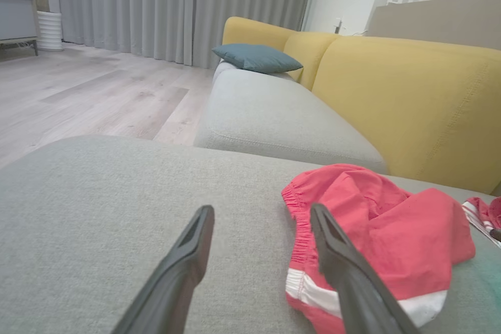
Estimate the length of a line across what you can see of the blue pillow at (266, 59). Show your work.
Real span ~ 64.4 cm
Edge pixels: (213, 48), (302, 67)
Span in pixels = sqrt((302 - 213)**2 + (67 - 48)**2) = 91 px
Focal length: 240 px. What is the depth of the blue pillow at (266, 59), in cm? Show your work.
Distance = focal length * real span / span in pixels = 240 * 64.4 / 91 = 169.8 cm
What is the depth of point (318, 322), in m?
0.181
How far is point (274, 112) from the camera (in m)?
0.752
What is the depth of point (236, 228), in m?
0.270
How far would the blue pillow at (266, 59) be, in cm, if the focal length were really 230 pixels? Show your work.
Distance = focal length * real span / span in pixels = 230 * 64.4 / 91 = 162.8 cm
